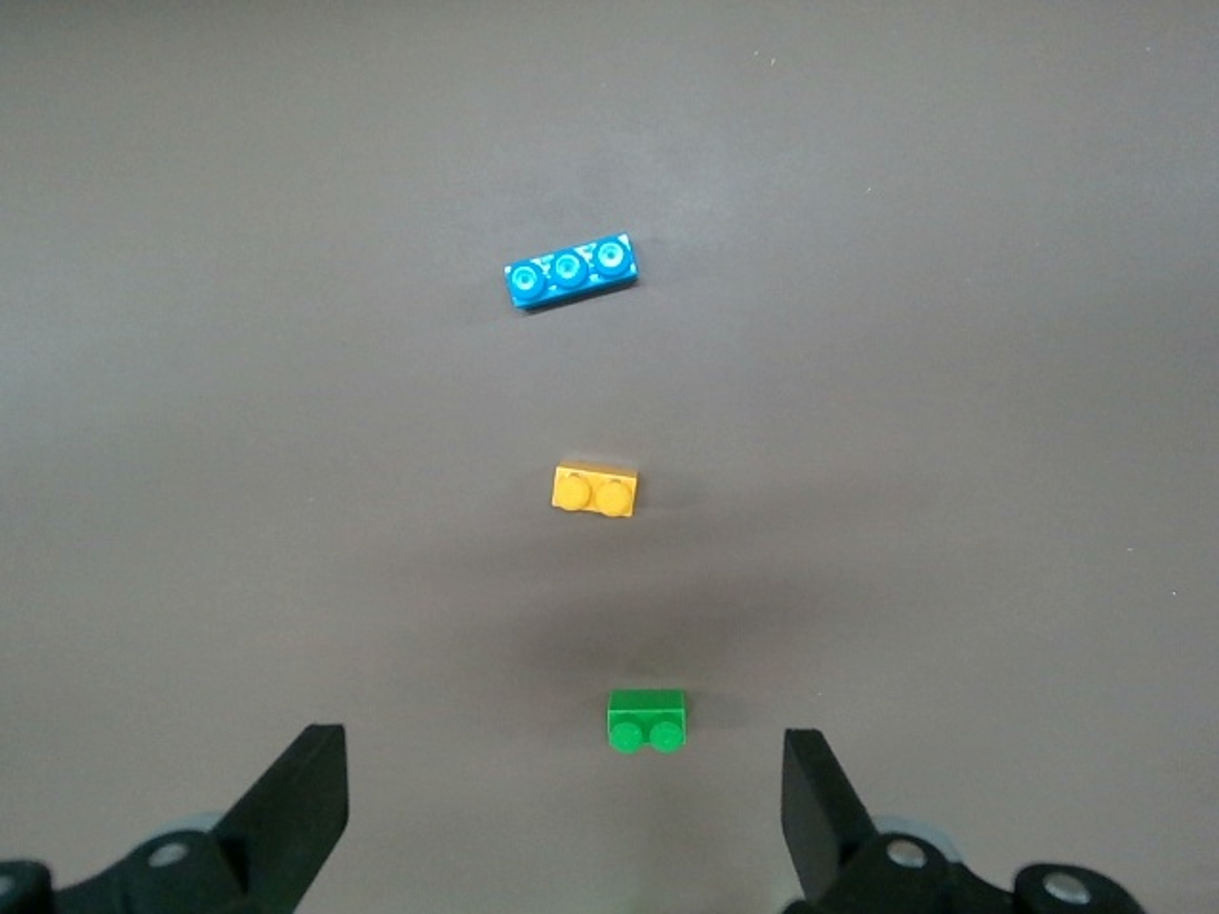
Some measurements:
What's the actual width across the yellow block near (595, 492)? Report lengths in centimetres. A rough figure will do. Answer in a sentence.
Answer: It measures about 4 cm.
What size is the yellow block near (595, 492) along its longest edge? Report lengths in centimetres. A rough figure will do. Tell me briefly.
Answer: Estimated 7 cm.
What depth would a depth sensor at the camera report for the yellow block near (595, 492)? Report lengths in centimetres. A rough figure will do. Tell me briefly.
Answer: Roughly 56 cm.
